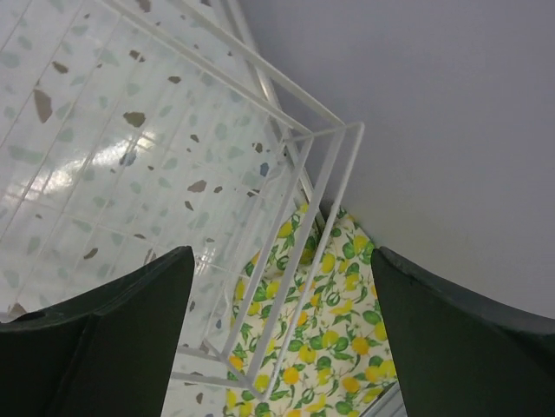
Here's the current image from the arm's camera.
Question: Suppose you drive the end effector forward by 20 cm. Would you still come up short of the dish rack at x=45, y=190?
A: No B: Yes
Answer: A

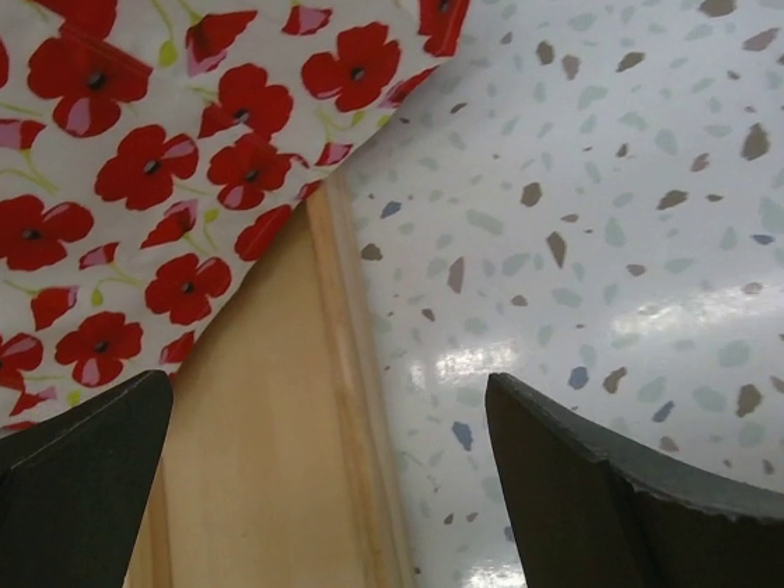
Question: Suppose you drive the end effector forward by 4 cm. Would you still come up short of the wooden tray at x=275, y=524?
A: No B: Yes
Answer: B

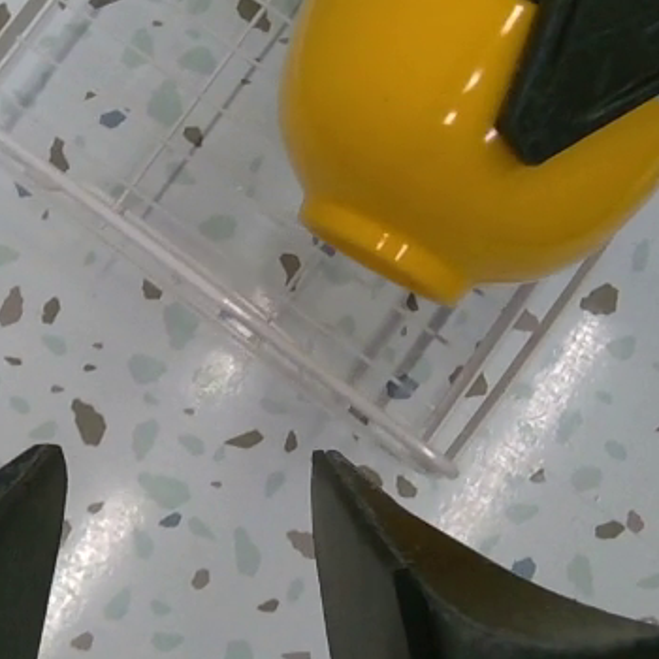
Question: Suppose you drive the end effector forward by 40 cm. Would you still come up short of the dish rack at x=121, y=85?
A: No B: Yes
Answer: A

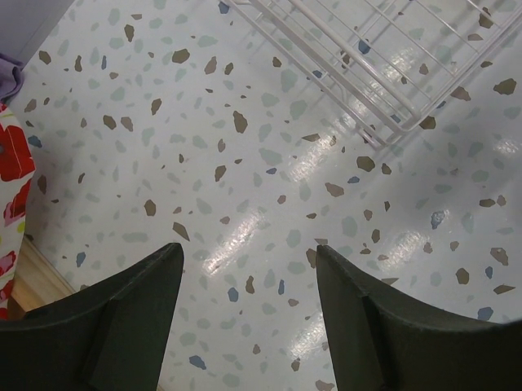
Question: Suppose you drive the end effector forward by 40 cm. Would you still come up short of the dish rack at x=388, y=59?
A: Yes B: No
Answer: B

